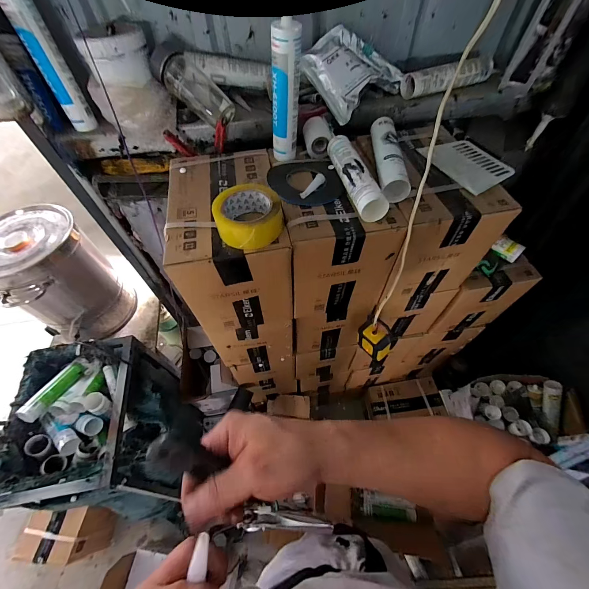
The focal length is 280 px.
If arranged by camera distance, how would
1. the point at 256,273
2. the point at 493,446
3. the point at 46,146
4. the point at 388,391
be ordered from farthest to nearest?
the point at 388,391 → the point at 46,146 → the point at 256,273 → the point at 493,446

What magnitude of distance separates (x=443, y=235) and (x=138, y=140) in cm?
65.5

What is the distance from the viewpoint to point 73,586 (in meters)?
1.187

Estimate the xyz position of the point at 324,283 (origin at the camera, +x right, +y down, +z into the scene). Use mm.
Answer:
(62, -23, 582)

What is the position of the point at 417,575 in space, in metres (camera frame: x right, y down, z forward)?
(0.481, 1.094, 1.091)

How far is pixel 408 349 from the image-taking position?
3.320ft

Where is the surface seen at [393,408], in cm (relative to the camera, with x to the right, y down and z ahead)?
(44.8, 51.3, 126.3)

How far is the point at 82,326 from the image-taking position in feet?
3.255

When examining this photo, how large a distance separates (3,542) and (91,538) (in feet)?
1.526

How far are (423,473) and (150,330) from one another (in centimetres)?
105.7

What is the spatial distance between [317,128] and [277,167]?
4.83 inches

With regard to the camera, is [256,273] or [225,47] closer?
[256,273]

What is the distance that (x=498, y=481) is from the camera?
265 mm

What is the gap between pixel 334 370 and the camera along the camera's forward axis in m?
1.218

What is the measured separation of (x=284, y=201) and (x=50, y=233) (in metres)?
0.764

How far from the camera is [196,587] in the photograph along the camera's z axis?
0.218 m

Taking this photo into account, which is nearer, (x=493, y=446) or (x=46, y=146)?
(x=493, y=446)

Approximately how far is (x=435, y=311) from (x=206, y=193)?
664mm

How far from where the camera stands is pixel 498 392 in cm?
106.2

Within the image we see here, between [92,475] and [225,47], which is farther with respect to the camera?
[92,475]

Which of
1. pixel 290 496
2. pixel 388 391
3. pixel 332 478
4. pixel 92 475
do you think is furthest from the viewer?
pixel 388 391

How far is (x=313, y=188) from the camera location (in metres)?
0.531

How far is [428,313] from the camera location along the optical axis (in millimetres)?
783
